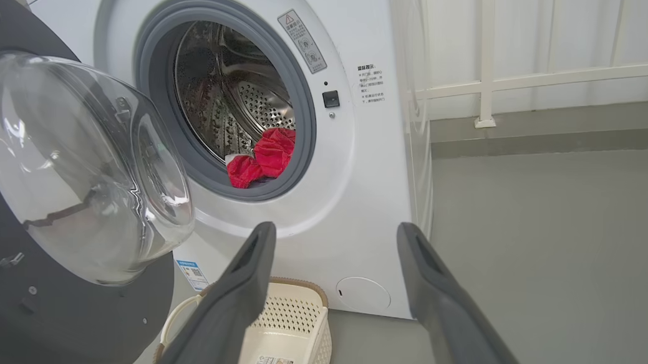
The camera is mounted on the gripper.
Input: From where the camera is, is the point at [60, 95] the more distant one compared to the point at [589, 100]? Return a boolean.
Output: False
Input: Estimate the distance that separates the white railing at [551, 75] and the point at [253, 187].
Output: Roughly 1.025 meters.
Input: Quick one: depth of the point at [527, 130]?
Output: Roughly 1.042 meters.
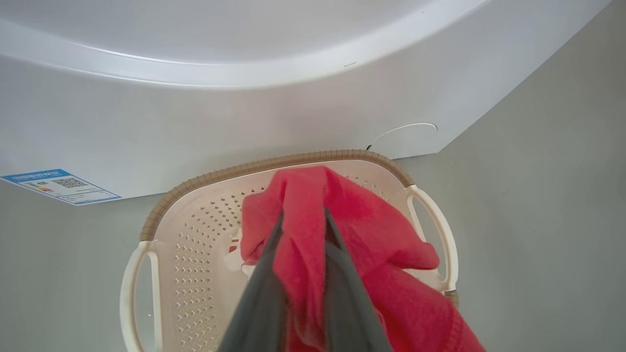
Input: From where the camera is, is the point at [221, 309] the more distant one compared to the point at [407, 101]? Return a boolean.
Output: True
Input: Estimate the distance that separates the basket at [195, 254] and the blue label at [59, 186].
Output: Roughly 0.174 meters.
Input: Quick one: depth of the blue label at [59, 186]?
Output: Roughly 0.264 meters.
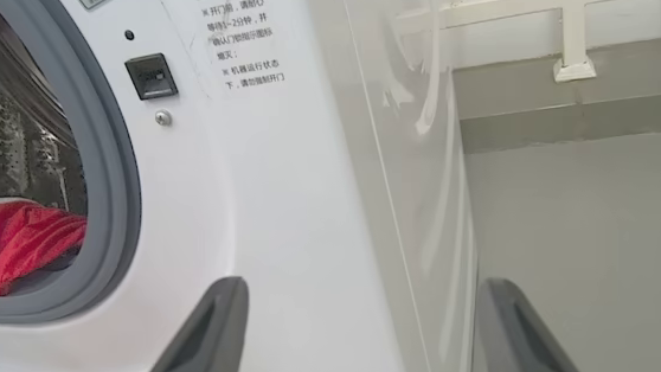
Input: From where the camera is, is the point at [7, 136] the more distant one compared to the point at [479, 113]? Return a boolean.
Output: False
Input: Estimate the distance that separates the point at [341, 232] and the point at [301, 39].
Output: Roughly 0.098 meters.
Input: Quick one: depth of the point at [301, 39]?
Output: Roughly 0.239 meters.
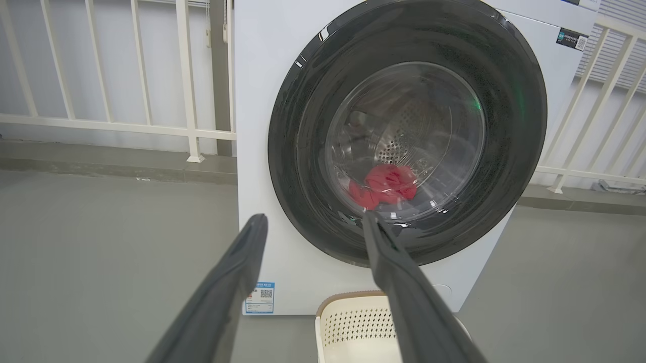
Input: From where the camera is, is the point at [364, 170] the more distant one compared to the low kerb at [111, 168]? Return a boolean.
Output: False
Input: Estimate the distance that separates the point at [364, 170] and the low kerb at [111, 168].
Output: Roughly 1.162 meters.
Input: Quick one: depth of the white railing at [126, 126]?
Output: Roughly 1.095 meters.
